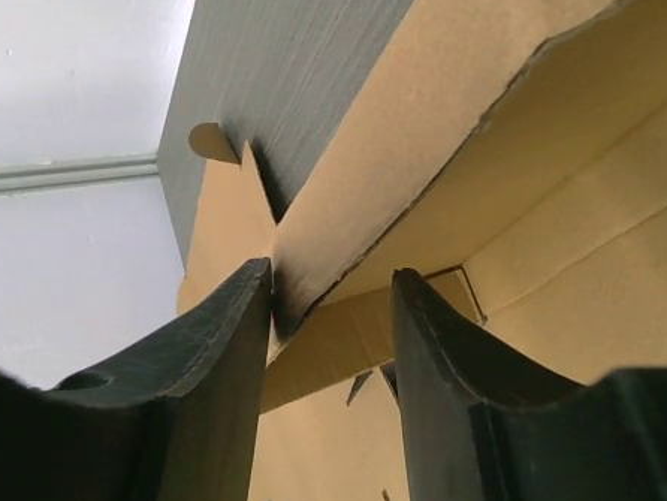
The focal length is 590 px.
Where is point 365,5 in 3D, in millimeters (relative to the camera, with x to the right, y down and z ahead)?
(18, -139, 323)

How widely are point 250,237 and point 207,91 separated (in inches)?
6.52

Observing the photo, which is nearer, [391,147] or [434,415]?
[434,415]

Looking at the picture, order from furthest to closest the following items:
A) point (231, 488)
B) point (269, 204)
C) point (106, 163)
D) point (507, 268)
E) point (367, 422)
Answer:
point (106, 163) > point (269, 204) > point (367, 422) > point (507, 268) > point (231, 488)

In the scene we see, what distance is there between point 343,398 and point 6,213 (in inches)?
24.02

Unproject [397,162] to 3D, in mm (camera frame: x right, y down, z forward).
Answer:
(11, -16, 104)

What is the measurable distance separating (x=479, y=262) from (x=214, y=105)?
0.38 meters

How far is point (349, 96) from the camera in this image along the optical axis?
35.4cm

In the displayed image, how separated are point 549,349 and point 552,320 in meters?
0.01

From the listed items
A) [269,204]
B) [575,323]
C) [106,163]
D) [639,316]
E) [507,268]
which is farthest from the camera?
[106,163]

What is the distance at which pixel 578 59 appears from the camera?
0.429 ft

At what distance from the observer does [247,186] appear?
0.53 meters

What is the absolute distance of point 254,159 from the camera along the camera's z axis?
1.599 ft

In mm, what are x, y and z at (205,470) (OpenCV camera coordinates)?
(-17, 30, 82)

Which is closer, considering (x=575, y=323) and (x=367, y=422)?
(x=575, y=323)

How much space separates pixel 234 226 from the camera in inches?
22.78

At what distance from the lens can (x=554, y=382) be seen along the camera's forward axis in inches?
3.13

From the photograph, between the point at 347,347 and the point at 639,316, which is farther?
the point at 347,347

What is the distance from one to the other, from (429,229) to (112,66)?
59.9 centimetres

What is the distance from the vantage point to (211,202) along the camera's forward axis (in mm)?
626

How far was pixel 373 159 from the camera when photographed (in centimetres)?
11.1

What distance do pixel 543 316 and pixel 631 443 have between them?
227 mm

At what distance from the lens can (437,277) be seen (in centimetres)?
28.3
